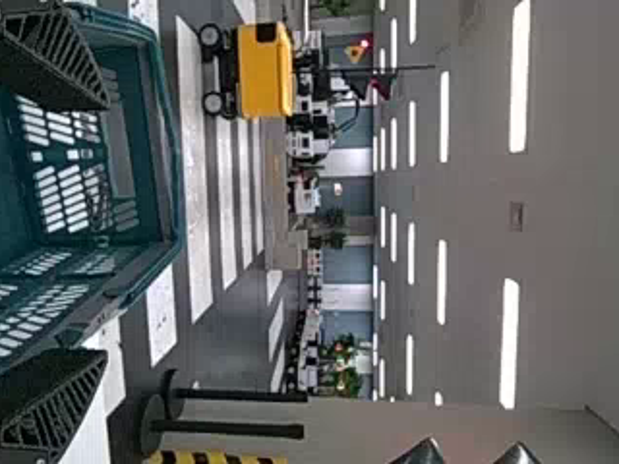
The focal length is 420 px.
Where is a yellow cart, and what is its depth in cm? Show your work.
Location: (252, 49)
Endpoints: (246, 26), (246, 116)
Size in the image = 116 − 26 = 90 px
Actual size ≈ 69.9 cm
Depth = focal length × actual size / size in the image = 420 × 69.9 / 90 = 326.2 cm
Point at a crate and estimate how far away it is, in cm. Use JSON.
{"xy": [49, 188], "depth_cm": 40.5}
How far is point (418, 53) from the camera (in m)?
7.508
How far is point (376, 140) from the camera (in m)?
13.070
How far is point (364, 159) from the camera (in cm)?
1329.7
